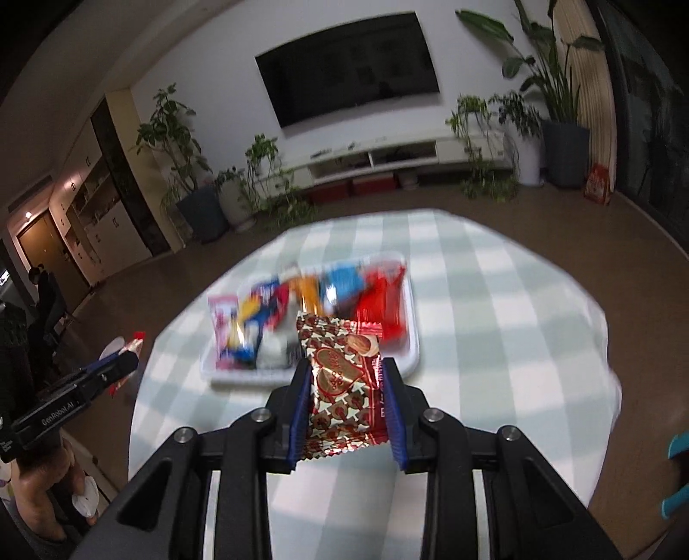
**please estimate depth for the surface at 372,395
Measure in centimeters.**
11.0 cm.

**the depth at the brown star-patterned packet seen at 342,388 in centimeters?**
11.0 cm.

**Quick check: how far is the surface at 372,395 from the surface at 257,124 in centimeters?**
253.1 cm.

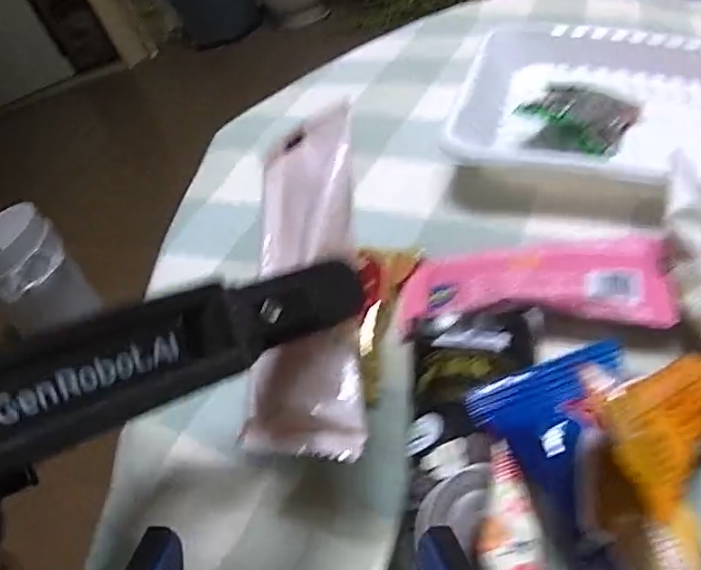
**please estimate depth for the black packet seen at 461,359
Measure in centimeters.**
18.2 cm.

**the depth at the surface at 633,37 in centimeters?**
34.8 cm.

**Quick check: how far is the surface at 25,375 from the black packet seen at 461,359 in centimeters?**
13.6 cm.

